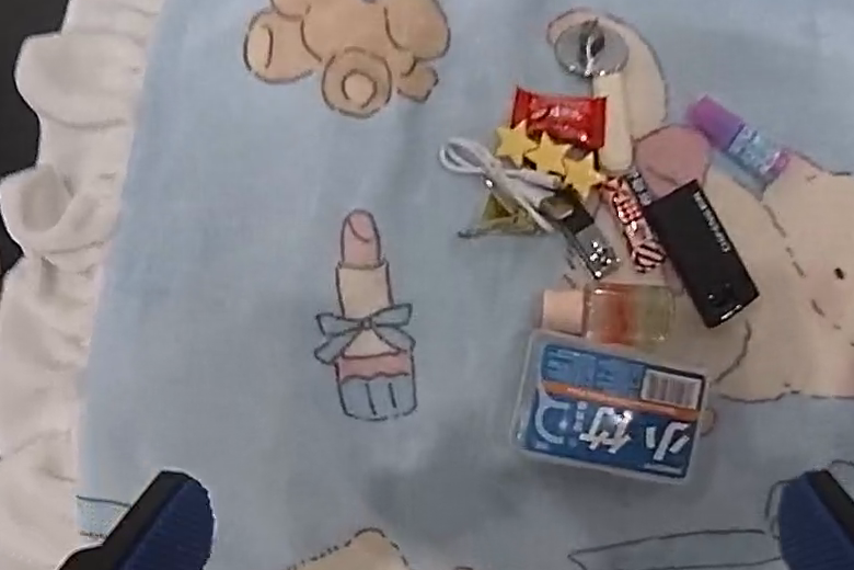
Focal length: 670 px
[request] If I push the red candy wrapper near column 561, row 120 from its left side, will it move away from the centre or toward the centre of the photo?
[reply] Away from the centre.
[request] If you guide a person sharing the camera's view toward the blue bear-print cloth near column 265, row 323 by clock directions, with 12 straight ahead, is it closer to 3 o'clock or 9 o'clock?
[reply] 9 o'clock.
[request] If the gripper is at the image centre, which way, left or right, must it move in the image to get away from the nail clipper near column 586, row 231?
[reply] Left.
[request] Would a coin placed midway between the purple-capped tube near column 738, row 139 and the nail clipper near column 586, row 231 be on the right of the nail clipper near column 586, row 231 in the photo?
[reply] Yes.
